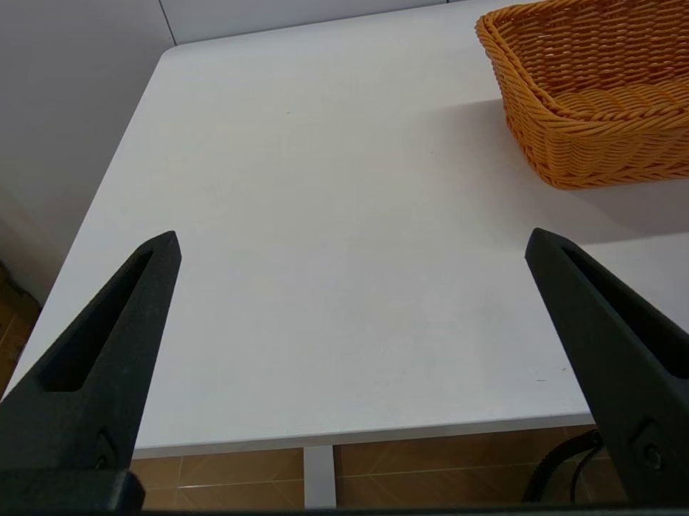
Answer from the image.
please estimate depth for the orange-tan basket at (635, 94)
Answer in mm. Number only.
=> 463
How far off is the surface at (87, 116) from whoever took this picture? Answer in mm. Number only.
=> 733
What's the range from the camera to the surface at (553, 35)? Answer in mm. Number only.
=> 441
What distance is the surface at (607, 344) from the camera at? Answer in mm. Number only.
=> 89
which one closer to camera, the surface at (359, 350) or the surface at (540, 83)?
=> surface at (359, 350)
In this picture, how far from the camera is the surface at (595, 179)? Answer in mm. Number only.
=> 379
